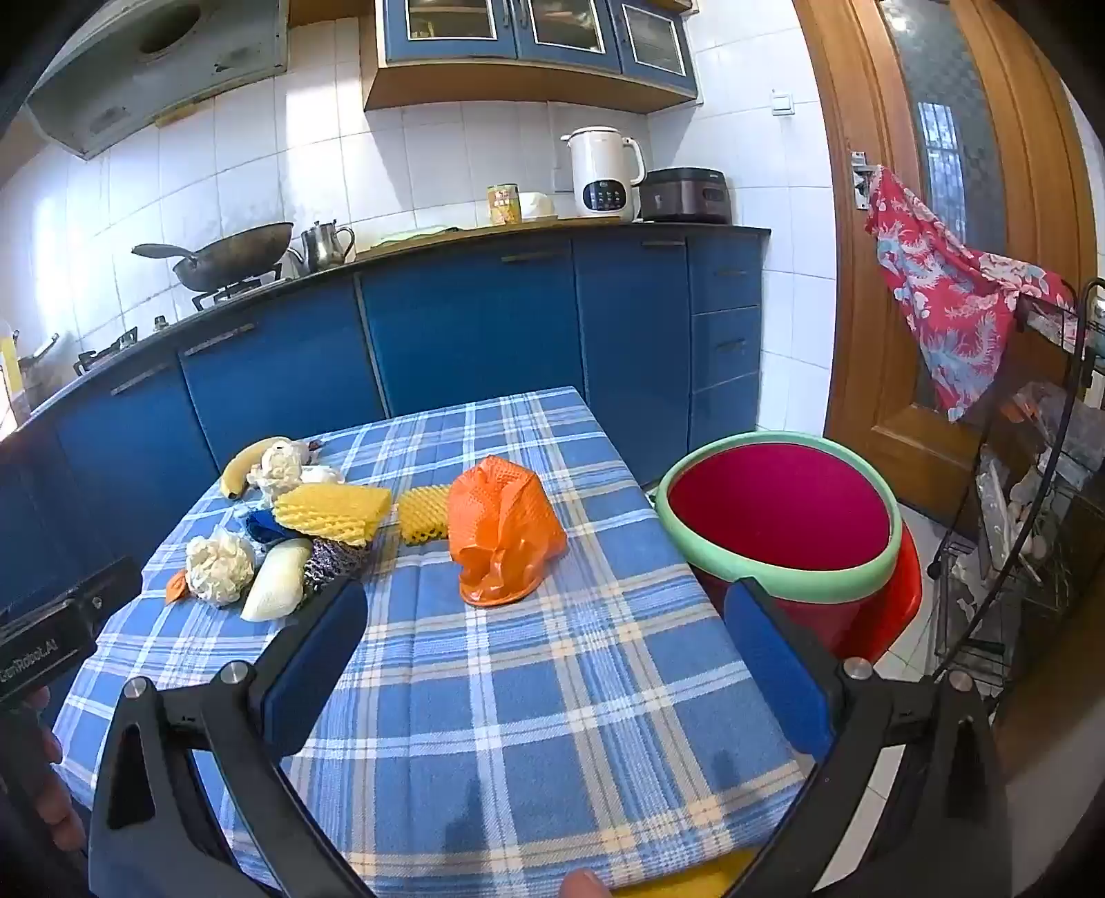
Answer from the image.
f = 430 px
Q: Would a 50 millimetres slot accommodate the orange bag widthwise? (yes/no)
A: no
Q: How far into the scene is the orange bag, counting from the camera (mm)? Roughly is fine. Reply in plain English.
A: Approximately 269 millimetres.
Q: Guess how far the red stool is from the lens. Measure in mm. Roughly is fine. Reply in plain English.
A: Roughly 295 millimetres from the viewpoint.
